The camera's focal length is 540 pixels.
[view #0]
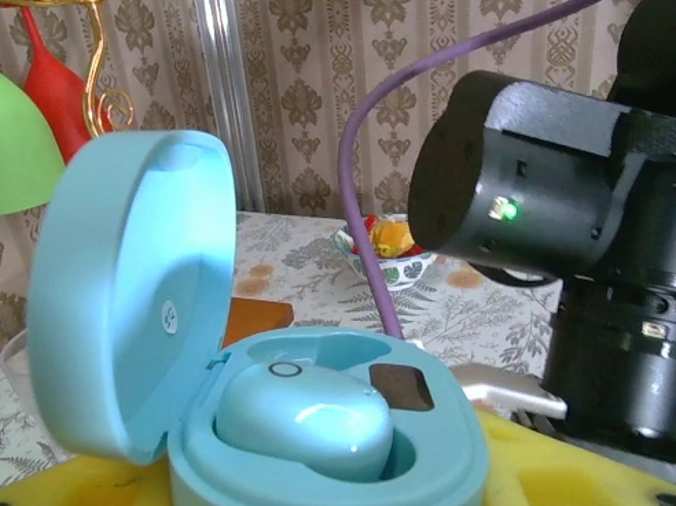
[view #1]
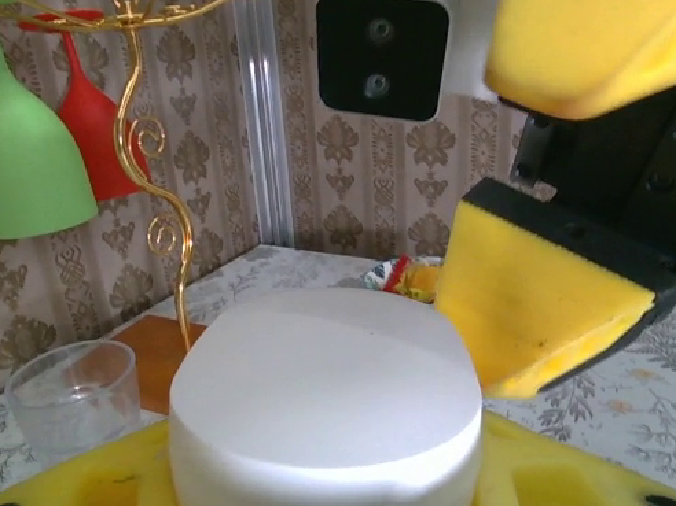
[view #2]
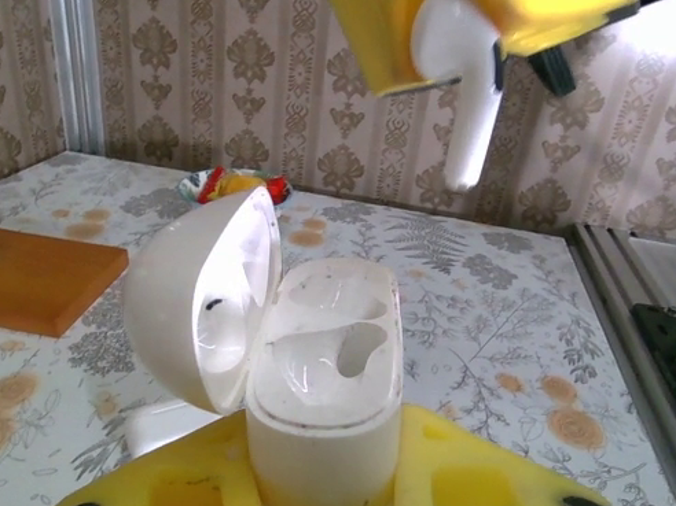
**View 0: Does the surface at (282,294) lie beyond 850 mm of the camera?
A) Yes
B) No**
B

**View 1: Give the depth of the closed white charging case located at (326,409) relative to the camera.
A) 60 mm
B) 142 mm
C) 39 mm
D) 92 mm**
A

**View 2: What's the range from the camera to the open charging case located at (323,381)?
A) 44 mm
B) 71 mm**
B

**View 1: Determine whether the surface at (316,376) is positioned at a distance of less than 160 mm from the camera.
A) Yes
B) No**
A

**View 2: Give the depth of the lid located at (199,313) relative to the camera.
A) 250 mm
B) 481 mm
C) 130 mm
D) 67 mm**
D

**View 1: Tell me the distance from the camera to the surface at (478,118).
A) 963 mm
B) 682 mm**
B

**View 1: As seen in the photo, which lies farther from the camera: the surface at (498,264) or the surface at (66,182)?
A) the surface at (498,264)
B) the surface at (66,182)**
B

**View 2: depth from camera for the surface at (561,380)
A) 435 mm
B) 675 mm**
A

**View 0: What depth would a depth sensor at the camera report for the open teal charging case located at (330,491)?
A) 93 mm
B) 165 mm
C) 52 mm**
C

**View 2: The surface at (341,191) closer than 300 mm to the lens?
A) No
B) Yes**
A

